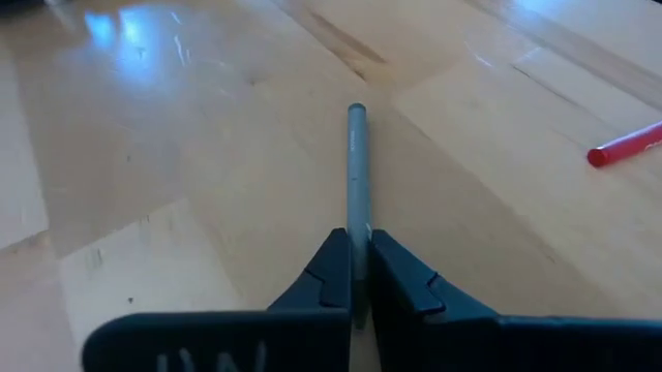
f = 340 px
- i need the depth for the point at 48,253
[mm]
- About 112mm
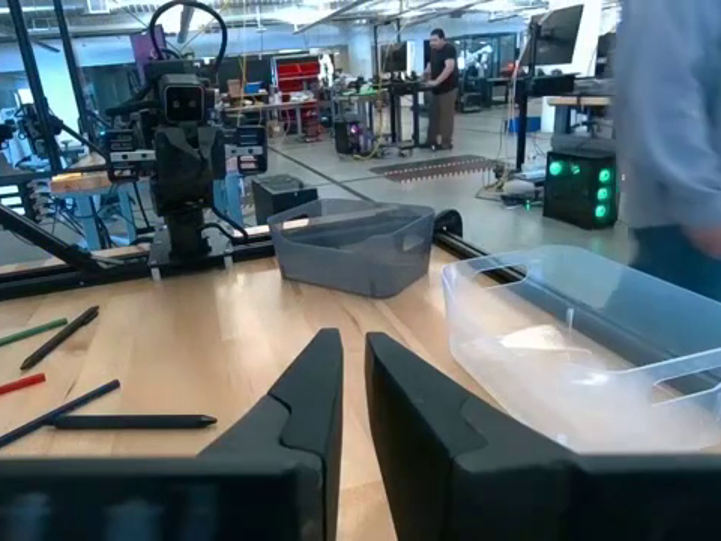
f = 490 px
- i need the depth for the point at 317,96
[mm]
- About 5382mm
